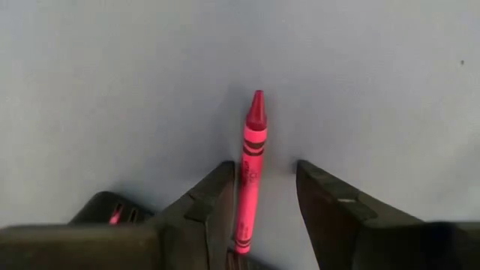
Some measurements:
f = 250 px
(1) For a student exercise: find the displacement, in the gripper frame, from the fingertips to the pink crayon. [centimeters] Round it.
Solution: left 1 centimetre, up 1 centimetre, back 1 centimetre
